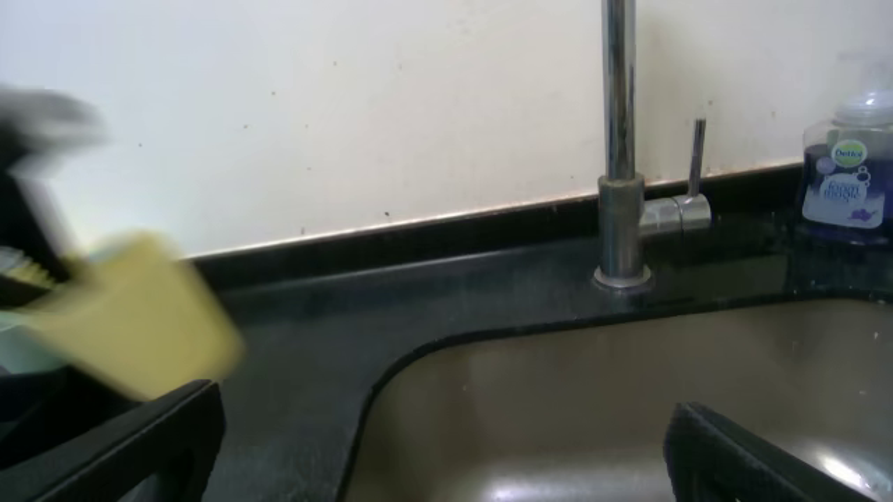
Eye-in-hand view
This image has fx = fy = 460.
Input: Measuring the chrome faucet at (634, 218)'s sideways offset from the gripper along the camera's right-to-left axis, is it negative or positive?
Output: negative
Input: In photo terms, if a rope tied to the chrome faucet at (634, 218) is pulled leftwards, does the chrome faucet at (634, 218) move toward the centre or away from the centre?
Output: toward the centre
